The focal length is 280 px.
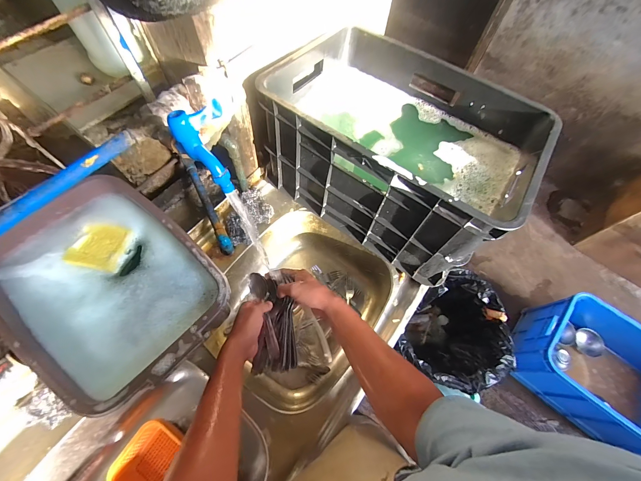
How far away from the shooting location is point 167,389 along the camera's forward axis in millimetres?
633

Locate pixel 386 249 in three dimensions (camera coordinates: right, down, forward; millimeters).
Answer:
(145, 20, 614)

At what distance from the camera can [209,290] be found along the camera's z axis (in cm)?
44.0

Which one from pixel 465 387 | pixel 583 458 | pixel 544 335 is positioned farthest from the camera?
pixel 544 335

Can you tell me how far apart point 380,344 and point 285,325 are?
0.609ft

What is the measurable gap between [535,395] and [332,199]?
1.266 m

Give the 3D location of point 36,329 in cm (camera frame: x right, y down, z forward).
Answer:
(-40.1, 12.6, 39.2)

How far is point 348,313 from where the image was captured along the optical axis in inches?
19.21

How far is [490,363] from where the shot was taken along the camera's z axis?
2.746 ft

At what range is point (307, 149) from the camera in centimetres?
54.2

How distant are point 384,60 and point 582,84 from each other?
124.7 cm

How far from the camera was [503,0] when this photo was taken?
49.90 inches

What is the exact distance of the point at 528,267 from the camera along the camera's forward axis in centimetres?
138.0

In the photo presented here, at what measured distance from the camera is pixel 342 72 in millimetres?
688

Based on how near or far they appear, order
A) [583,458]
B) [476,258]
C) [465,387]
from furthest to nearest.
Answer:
[476,258] → [465,387] → [583,458]

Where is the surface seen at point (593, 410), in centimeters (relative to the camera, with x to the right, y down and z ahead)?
(93.3, 58.1, 95.0)

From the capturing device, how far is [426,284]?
2.051 ft

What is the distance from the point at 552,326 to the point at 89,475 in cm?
139.1

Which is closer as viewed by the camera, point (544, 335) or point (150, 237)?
point (150, 237)

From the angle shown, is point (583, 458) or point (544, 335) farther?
point (544, 335)

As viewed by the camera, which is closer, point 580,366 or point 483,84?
point 483,84

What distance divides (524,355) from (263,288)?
1099 mm

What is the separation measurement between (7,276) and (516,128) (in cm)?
94.0
